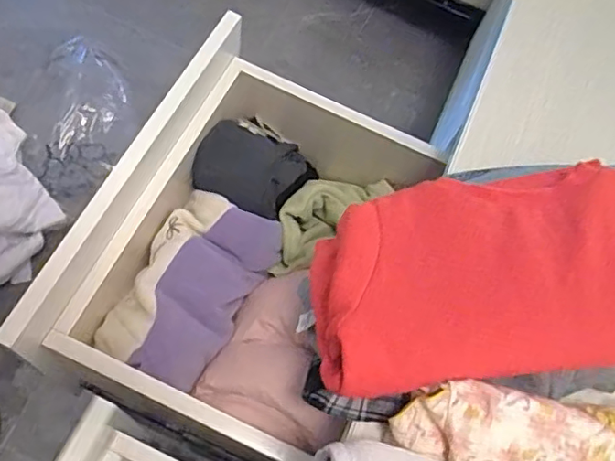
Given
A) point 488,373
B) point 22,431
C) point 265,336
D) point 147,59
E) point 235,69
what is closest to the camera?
point 488,373

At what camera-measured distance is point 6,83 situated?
1.135 metres

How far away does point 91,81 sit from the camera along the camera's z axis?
1039mm

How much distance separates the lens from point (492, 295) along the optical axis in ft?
1.586

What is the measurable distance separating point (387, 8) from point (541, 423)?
3.496ft

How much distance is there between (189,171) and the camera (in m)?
0.774

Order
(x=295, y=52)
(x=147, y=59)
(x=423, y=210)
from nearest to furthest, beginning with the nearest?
(x=423, y=210) < (x=147, y=59) < (x=295, y=52)

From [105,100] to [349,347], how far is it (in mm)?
761

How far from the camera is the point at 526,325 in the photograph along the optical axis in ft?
1.554

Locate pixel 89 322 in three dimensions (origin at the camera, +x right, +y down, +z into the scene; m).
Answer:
(-0.262, 0.110, 0.678)

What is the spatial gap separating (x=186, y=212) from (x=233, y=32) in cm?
24.7

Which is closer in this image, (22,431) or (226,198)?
(226,198)

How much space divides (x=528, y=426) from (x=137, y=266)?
0.484 meters

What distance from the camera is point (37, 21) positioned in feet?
3.885

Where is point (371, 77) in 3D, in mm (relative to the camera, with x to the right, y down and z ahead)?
(144, -347, 1280)

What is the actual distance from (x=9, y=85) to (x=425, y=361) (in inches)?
41.17

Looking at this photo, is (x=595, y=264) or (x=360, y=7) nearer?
(x=595, y=264)

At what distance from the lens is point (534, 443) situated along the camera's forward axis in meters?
0.438

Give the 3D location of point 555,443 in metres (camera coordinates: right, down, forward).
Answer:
(0.192, 0.164, 0.436)

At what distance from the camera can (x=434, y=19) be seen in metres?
1.247

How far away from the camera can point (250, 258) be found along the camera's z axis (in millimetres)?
732

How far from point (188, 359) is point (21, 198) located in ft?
1.428
